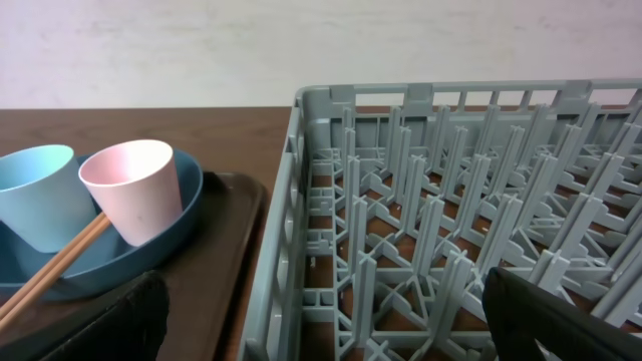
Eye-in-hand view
Centering the tool tip on the blue cup calls for a sideways translation of 23.4 centimetres to the left.
The axial distance from the jaws to the blue cup is 16.7 centimetres.
